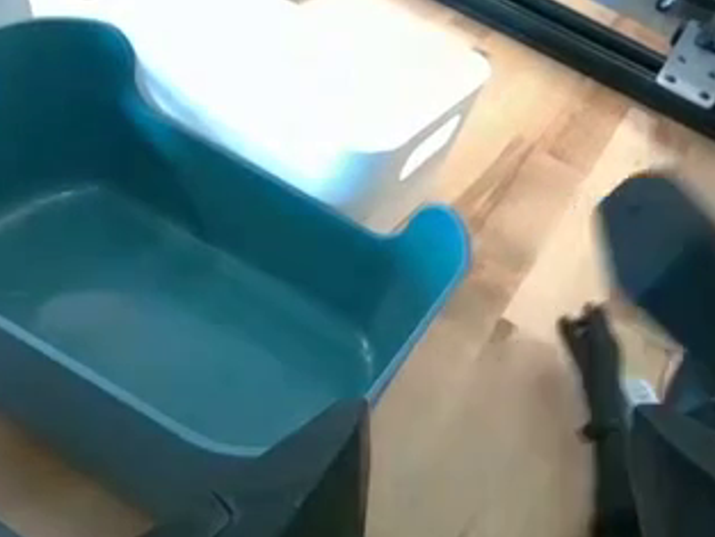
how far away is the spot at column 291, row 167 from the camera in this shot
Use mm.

Around 319 millimetres.

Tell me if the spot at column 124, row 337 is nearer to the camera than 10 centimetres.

Nope.

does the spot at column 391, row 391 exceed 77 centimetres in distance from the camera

Nope.

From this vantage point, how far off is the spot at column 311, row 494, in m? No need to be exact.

Around 0.08 metres.

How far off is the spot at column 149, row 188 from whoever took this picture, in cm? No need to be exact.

Around 35 centimetres.

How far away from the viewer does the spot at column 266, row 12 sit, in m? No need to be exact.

Around 0.44 metres.

